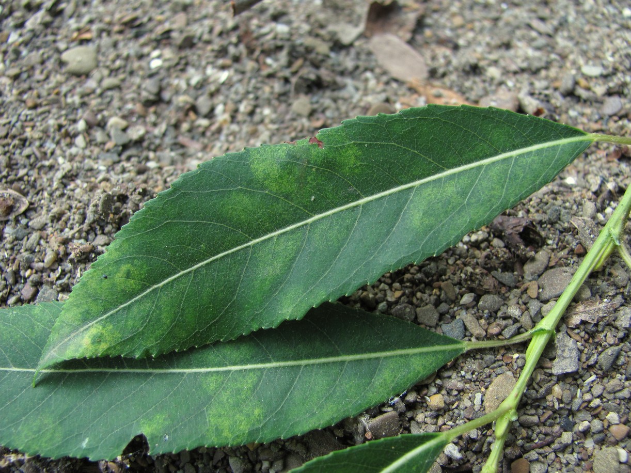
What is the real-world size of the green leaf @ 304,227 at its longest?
100 mm.
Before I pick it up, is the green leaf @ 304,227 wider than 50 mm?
No.
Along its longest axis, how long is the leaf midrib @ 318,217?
108 mm.
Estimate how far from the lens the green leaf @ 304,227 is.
133 mm.
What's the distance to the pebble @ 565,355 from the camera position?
136 mm.
